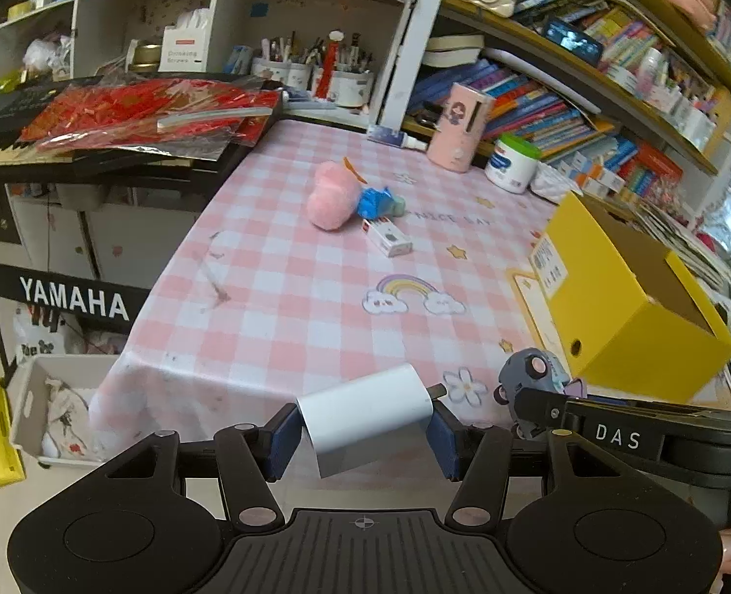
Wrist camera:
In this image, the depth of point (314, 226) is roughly 400 millimeters.
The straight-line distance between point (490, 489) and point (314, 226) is 365 millimeters.
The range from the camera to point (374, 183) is 521 millimeters.
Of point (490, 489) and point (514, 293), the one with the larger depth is point (514, 293).
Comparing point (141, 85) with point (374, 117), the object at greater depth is point (374, 117).
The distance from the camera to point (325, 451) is 120 millimeters.
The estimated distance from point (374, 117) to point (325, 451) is 750 millimeters.
